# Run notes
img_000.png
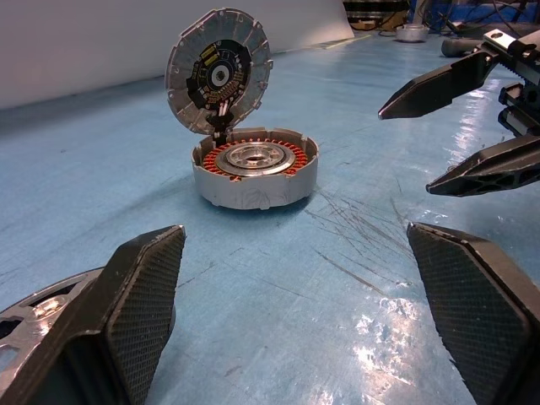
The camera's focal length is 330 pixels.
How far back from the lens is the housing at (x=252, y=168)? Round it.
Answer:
Approx. 0.23 metres
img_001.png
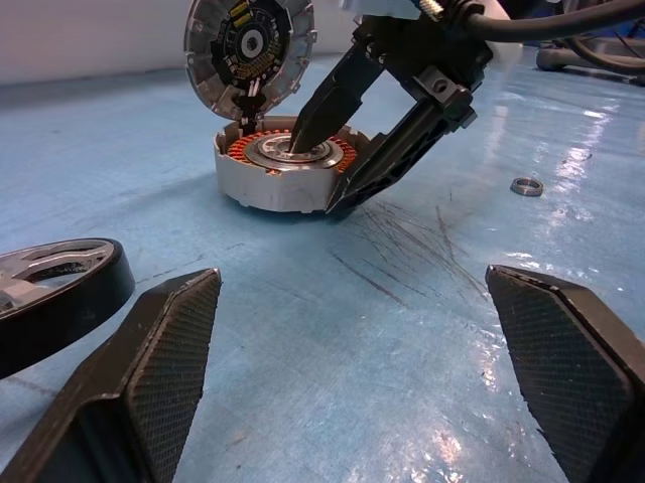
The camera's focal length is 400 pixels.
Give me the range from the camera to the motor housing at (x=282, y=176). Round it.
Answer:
Approx. 0.20 metres
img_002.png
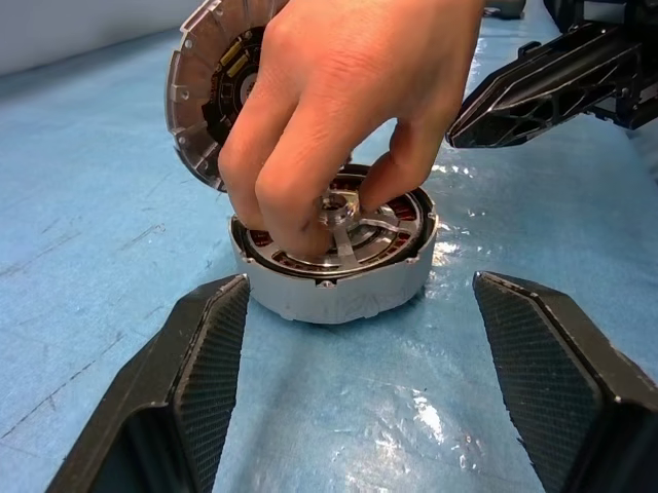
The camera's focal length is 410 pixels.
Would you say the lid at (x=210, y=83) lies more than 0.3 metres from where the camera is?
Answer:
No
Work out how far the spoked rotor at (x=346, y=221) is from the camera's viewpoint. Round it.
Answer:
Approx. 0.17 metres
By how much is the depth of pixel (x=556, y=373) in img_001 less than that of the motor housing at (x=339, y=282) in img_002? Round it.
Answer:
0.07 metres
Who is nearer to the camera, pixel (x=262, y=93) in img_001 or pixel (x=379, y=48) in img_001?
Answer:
Pixel (x=379, y=48) in img_001
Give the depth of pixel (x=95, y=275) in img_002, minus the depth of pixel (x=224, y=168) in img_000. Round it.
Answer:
-0.03 metres
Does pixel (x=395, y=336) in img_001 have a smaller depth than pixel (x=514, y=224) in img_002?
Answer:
Yes
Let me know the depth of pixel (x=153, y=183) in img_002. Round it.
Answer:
Approx. 0.27 metres
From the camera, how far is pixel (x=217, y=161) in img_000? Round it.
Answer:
Approx. 0.24 metres
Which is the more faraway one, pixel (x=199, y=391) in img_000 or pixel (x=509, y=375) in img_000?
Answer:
Pixel (x=199, y=391) in img_000
